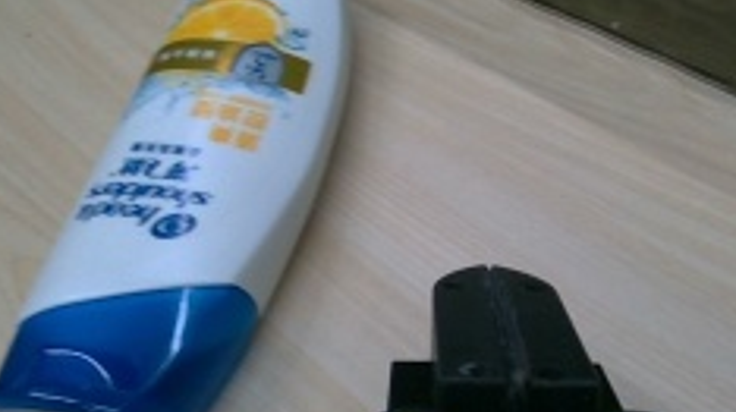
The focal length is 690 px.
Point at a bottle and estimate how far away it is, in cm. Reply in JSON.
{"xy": [184, 228], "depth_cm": 16.6}
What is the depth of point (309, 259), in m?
0.194
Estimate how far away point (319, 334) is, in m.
0.180
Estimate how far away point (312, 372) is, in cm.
17.5
